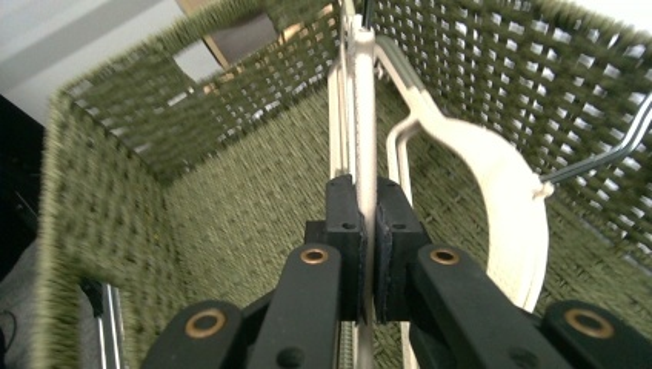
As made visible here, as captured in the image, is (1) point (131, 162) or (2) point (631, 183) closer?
(2) point (631, 183)

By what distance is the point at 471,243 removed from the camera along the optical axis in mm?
215

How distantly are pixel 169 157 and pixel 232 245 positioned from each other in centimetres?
11.2

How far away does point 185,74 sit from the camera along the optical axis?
270 mm

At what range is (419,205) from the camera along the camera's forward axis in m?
0.240

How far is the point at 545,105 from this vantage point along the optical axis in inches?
7.12

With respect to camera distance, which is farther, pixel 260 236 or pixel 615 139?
pixel 260 236

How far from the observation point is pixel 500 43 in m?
0.184

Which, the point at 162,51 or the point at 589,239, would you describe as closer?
the point at 589,239

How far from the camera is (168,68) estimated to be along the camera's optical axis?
261 millimetres

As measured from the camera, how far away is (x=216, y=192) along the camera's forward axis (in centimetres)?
30.3

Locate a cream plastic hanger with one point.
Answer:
(365, 116)

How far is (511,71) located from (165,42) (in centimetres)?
23.7

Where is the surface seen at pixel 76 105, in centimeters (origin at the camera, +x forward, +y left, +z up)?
(24.7, 18.7, 5.9)

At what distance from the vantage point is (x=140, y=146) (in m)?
0.293

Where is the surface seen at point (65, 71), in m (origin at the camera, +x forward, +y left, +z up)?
(1.142, 0.901, 0.391)

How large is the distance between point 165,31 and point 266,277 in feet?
0.645

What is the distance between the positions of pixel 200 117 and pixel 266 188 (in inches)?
3.54
